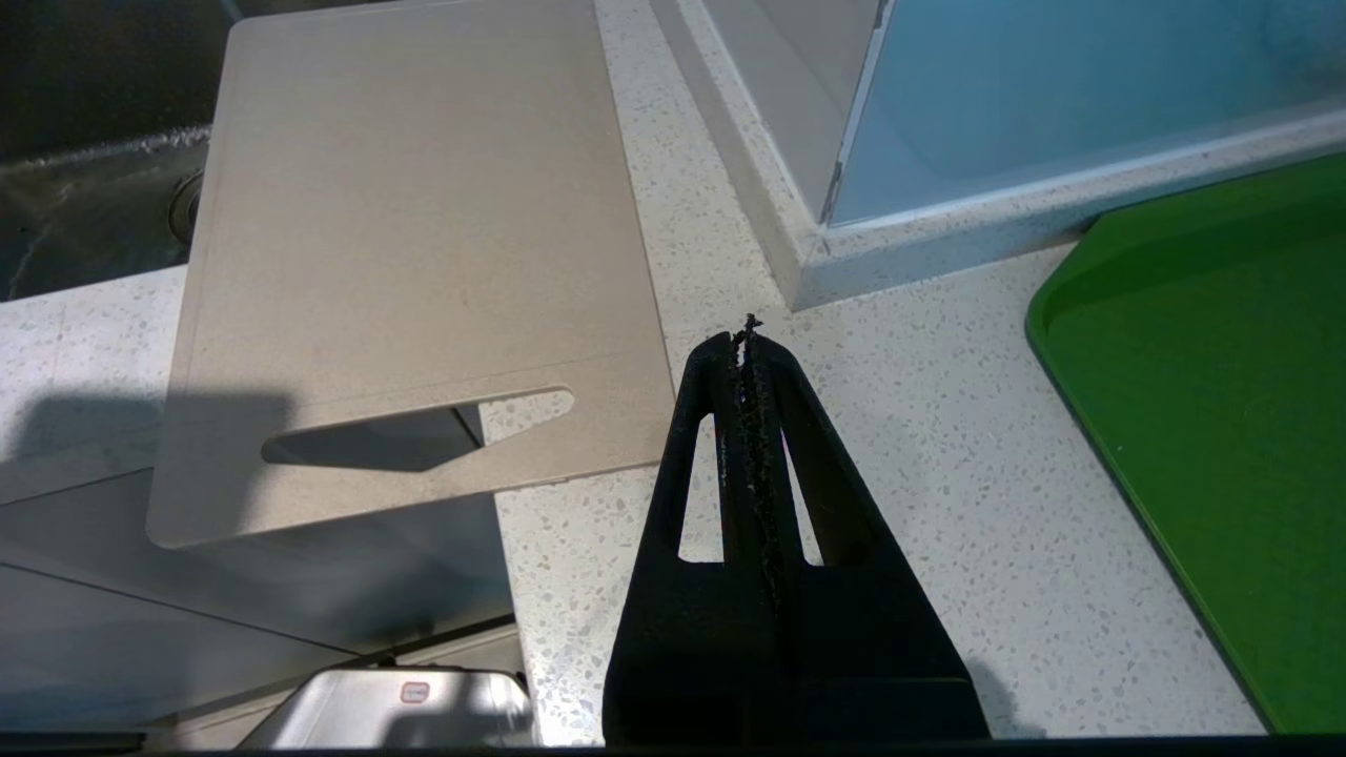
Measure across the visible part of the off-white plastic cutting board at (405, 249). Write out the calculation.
Actual size ≈ 26.7 cm
Edges: (186, 288), (634, 209)
Size in the image = √((634 − 186)² + (288 − 209)²) = 455 px
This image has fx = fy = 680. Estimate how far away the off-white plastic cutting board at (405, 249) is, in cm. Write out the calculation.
Distance = focal length × actual size / size in the image = 680 × 26.7 / 455 = 39.9 cm
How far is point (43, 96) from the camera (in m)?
0.675
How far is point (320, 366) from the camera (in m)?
0.364
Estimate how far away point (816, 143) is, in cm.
31.1
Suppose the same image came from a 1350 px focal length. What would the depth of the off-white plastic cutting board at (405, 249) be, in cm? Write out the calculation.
Distance = focal length × actual size / size in the image = 1350 × 26.7 / 455 = 79.2 cm
